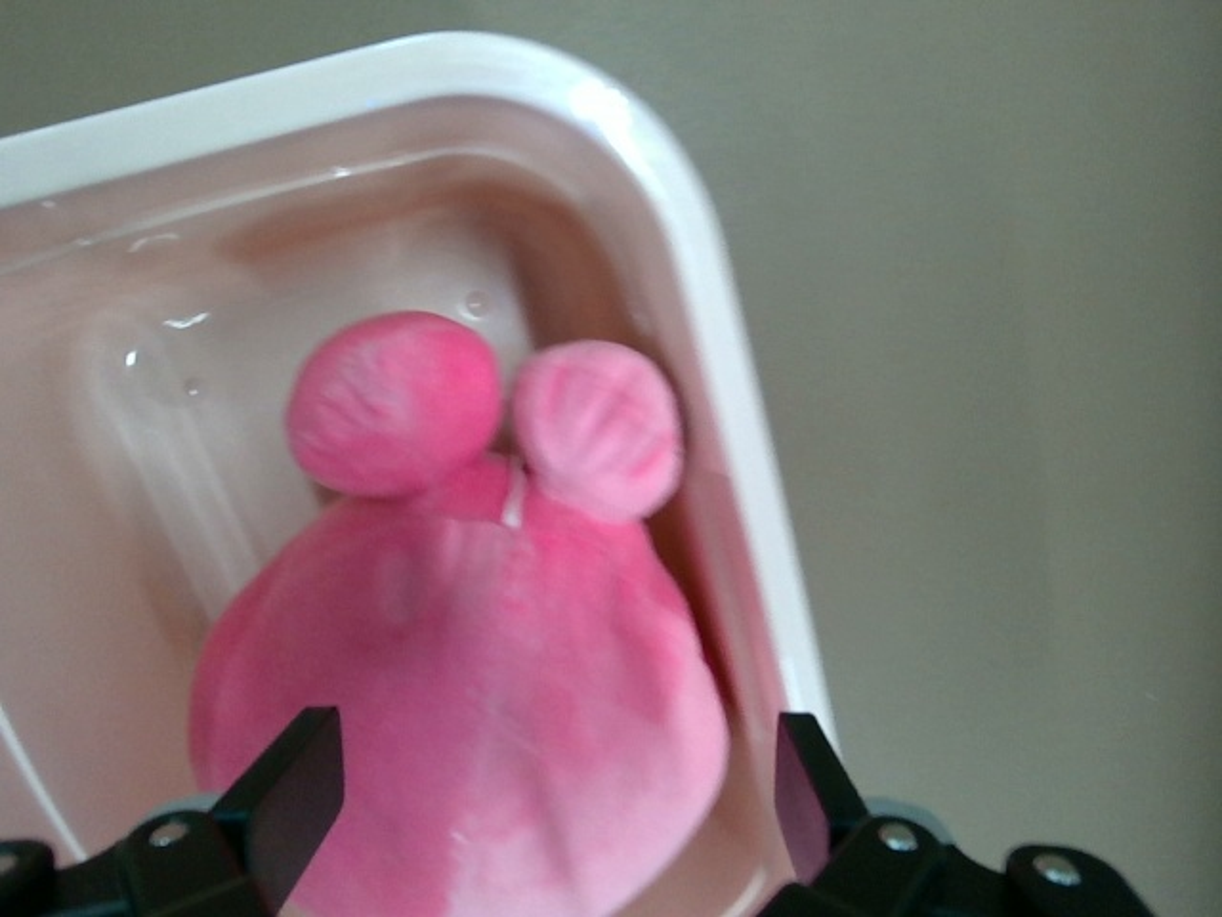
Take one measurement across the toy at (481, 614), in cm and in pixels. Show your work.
True span ≈ 13.8 cm
Edge pixels: (226, 614), (688, 614)
Span in pixels = 688 − 226 = 462 px
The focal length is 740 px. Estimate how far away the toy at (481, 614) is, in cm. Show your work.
Distance from the camera = focal length × true span / span in pixels = 740 × 13.8 / 462 = 22.1 cm
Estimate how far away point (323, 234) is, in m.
0.277
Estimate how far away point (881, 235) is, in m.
0.329
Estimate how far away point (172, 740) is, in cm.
27.3
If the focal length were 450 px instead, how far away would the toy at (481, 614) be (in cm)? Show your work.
Distance from the camera = focal length × true span / span in pixels = 450 × 13.8 / 462 = 13.4 cm
